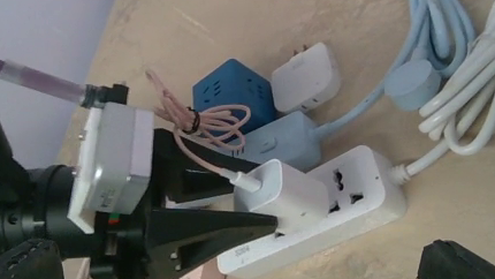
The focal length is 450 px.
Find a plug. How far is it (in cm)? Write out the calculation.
Position in the image: (307, 80)
Edges: (273, 98), (336, 64)
Size in pixels = sqrt((336 - 273)^2 + (98 - 64)^2) = 72 px
Physical size: about 6.7 cm
Distance = focal length * physical size / size in pixels = 450 * 6.7 / 72 = 41.9 cm
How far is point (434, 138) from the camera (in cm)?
30.2
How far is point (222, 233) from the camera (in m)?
0.258
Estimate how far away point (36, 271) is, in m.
0.084
